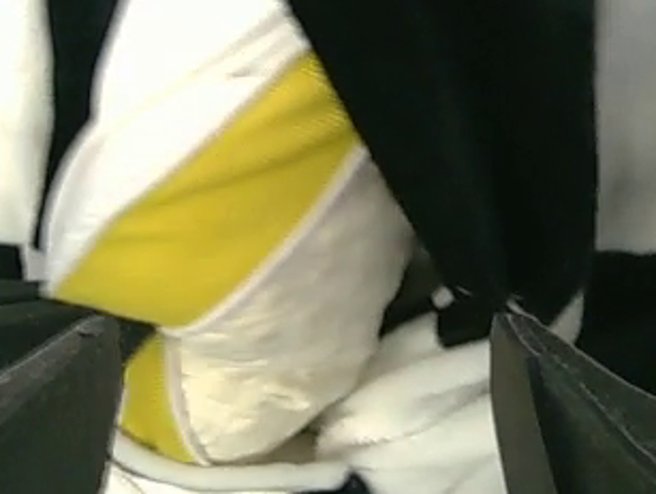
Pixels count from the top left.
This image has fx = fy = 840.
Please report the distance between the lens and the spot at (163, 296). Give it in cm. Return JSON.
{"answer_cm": 23.5}
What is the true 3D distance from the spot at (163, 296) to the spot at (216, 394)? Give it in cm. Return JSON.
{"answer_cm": 4.8}
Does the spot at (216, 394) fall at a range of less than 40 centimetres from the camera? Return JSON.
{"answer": true}
